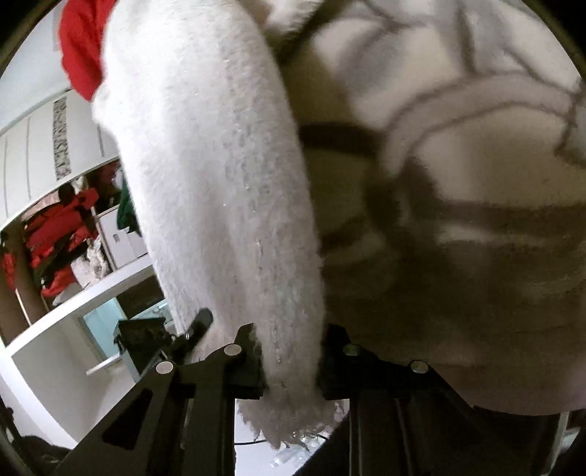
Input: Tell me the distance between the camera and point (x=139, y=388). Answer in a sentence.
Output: Point (x=139, y=388) sits about 5.5 centimetres away.
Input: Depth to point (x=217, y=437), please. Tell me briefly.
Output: Approximately 4.1 centimetres.
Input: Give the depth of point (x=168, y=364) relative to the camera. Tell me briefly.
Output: Around 6.9 centimetres.
